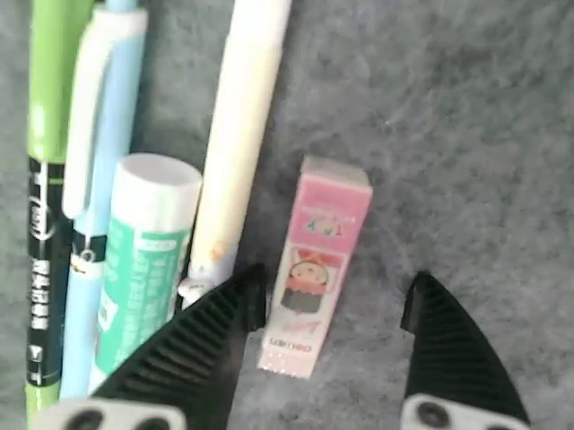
So how far away from us is the pink eraser near 317,268 in this picture in inches? Round it.
=> 4
how far the spot at pixel 264,304 from the pink eraser near 317,268
(in inches) Round it.
=> 1
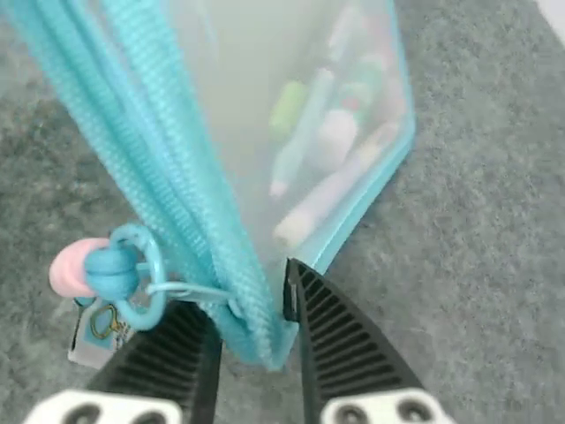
So how far away from us is the charm near 87,268 in this picture in inches? Round it.
=> 3
how far the spot at pixel 281,203 from the charm near 87,268
(in inches) Round it.
=> 4
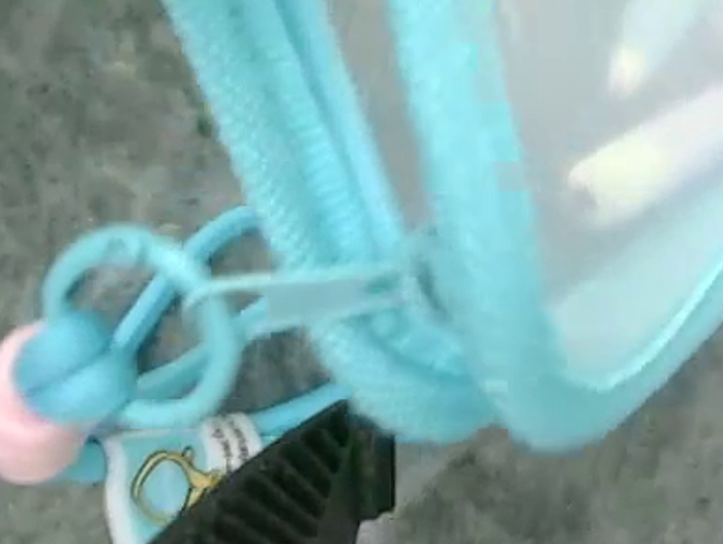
So how far away from us is the spot at pixel 114,481 in this picture in inches? Round it.
=> 6
how far the spot at pixel 279,433 from the spot at pixel 60,281
(in inches) Round it.
=> 2
